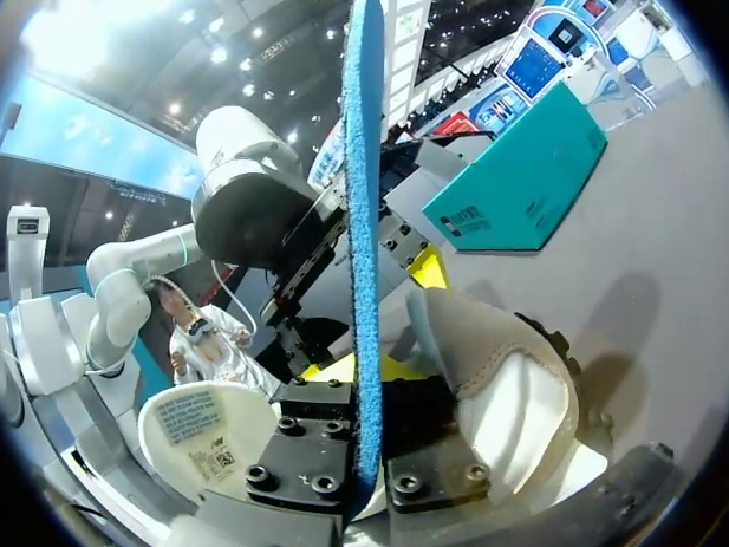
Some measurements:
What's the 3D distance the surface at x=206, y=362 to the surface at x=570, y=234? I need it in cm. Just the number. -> 151.5
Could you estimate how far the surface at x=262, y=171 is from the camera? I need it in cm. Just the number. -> 12.9
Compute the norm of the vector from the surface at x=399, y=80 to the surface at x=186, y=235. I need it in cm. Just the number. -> 781.8
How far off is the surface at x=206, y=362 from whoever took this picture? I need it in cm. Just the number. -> 110.9
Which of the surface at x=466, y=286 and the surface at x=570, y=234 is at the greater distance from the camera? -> surface at x=466, y=286
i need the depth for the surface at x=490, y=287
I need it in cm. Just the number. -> 31.1
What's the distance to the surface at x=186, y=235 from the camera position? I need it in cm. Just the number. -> 51.1
